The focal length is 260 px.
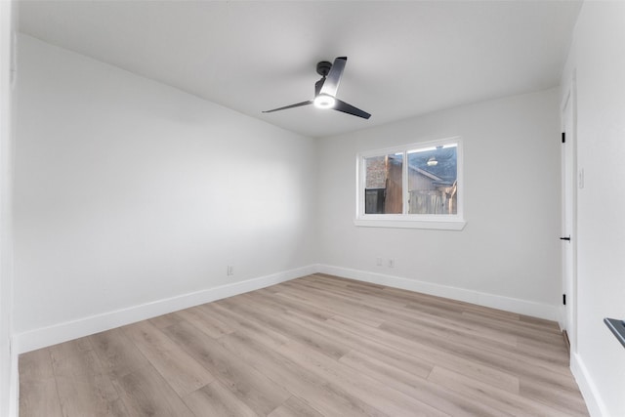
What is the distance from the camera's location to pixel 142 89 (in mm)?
2721

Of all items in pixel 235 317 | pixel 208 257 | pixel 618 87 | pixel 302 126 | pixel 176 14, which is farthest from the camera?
pixel 302 126

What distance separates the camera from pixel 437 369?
6.22ft

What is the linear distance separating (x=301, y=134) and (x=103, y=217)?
320 centimetres

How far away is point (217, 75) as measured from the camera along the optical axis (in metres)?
2.68

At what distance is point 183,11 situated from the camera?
71.9 inches

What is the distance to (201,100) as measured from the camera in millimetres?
3217

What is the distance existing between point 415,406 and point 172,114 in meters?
3.49

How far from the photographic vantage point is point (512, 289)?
300cm

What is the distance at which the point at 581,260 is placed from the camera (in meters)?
1.73

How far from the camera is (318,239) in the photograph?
498 cm

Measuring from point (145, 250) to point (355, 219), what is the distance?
3068 mm

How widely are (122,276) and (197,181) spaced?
1291mm

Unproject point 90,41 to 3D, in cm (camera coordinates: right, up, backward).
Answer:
(-187, 141, -216)

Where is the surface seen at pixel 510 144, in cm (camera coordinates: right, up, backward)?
(235, 77, -304)

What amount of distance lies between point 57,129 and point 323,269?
4029 millimetres

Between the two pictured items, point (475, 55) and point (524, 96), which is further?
point (524, 96)

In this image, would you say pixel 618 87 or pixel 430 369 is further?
pixel 430 369

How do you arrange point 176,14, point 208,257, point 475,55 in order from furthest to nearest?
point 208,257, point 475,55, point 176,14

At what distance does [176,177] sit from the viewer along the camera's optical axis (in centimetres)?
299

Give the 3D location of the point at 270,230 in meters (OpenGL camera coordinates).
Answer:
(-0.67, -0.36, -4.11)

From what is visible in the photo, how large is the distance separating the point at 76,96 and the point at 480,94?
13.8 ft

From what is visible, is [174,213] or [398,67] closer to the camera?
[398,67]
